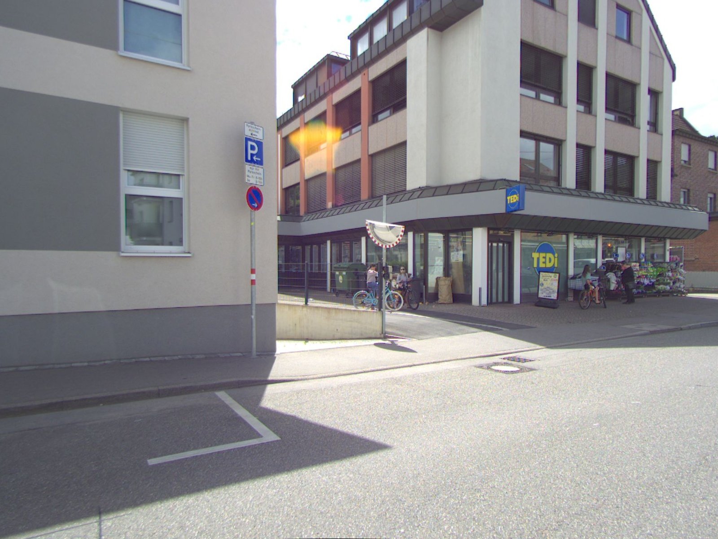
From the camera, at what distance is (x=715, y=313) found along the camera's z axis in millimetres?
14356

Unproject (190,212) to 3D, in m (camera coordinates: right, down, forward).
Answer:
(-2.76, -0.89, 7.14)

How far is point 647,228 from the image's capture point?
19107 mm

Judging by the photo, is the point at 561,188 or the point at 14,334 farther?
the point at 561,188

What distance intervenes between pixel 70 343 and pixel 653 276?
21754 mm

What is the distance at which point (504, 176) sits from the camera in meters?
14.4

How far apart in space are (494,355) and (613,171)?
602 inches

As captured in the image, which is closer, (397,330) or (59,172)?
(59,172)

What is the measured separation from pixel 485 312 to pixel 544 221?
4661 millimetres

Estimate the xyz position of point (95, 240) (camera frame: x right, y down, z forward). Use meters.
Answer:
(-3.92, -0.41, 6.41)

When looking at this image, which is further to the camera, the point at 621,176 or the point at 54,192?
the point at 621,176

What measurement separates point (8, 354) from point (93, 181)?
8.45 ft

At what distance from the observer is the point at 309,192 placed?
79.3ft

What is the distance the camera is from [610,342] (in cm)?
946

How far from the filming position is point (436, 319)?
11407 millimetres

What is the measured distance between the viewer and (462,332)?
10.1m

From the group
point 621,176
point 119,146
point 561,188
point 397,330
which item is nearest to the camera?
point 119,146

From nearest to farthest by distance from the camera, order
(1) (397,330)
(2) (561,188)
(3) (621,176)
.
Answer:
(1) (397,330), (2) (561,188), (3) (621,176)

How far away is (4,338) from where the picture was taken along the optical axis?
19.2ft

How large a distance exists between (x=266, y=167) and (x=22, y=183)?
3.58 metres

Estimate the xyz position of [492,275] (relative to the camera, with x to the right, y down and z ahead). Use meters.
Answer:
(4.58, 0.19, 15.43)

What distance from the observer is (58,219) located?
6142mm

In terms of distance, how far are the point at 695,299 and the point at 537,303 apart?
26.0 ft
